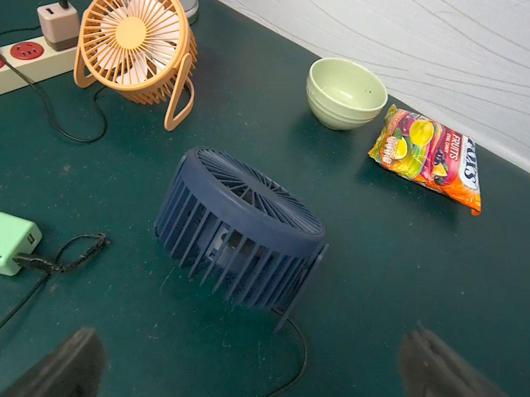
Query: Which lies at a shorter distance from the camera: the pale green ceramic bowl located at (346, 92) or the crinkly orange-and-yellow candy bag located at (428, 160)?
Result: crinkly orange-and-yellow candy bag
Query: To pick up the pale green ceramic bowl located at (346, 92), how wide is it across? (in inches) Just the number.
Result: 4.9
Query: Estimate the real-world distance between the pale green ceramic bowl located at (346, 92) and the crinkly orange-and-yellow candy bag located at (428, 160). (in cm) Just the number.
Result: 15.6
